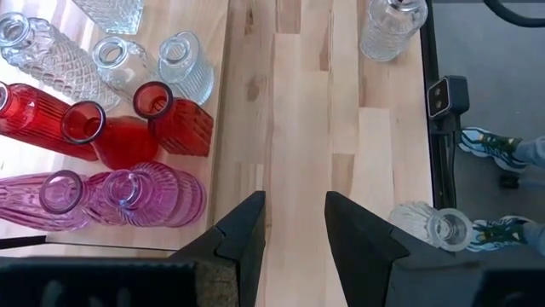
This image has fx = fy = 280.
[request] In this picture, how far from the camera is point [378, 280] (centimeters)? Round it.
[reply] About 7 centimetres.
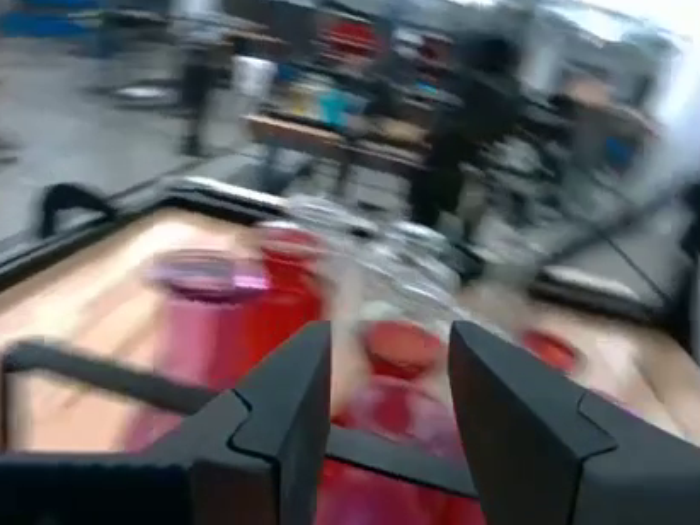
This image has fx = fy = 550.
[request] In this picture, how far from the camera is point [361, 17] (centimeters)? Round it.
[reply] About 416 centimetres.
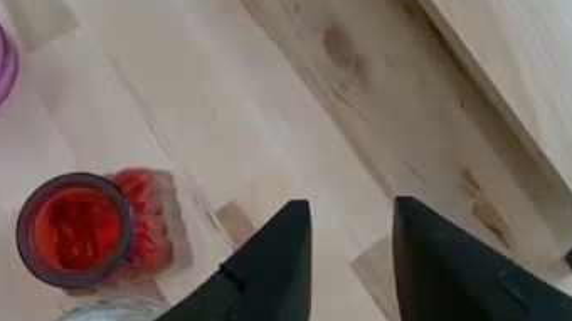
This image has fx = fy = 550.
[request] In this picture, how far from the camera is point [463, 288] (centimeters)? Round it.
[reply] About 7 centimetres.
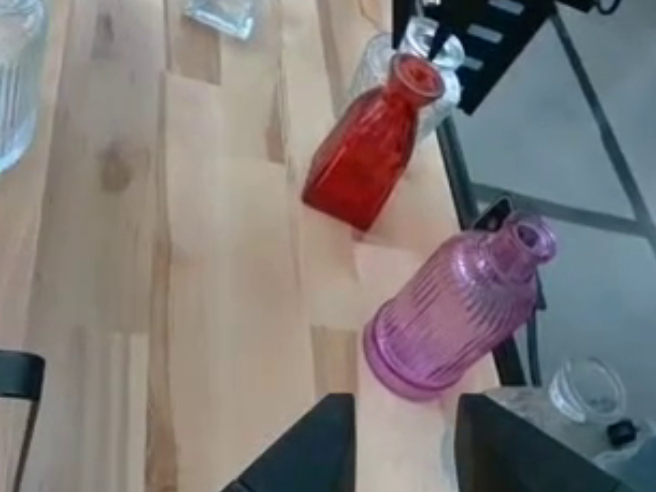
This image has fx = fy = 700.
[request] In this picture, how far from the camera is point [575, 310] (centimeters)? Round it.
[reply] About 192 centimetres.
